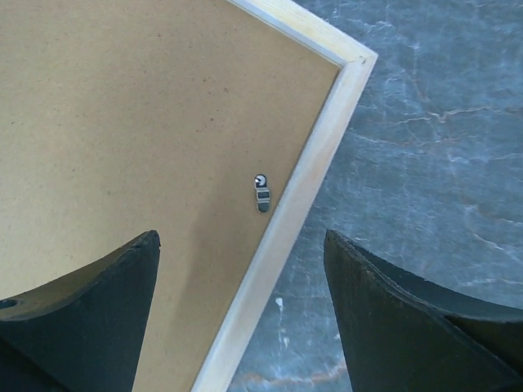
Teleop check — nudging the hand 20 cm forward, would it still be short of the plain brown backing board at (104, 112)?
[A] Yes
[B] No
B
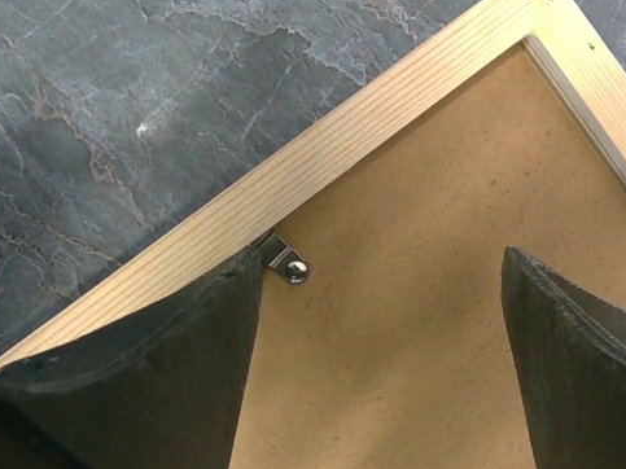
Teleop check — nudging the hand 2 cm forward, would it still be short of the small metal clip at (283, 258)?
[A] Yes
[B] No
B
